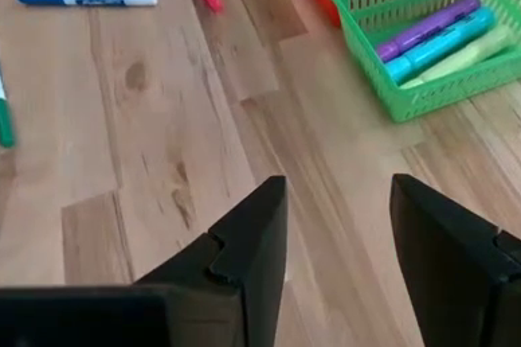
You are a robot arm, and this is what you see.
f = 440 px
[request] How far does the hand need to go straight ahead to be even with the green basket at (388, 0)?
[reply] Around 27.0 cm.
[request] In the direction the gripper is pointing, how far off is the green-and-white marker at (0, 109)?
[reply] Around 22.5 cm.
[request] How far does the purple marker at (435, 23) lie from the point of view of this shot?
[reply] Around 35.8 cm.
[request] Across and up/down, how far is the green basket from where the TCP is pointing?
[reply] 6.0 cm to the right, then 1.9 cm up.
[request] How much lateral travel brings the tool tip in line with the purple marker at (435, 23)?
[reply] 10.0 cm to the right.
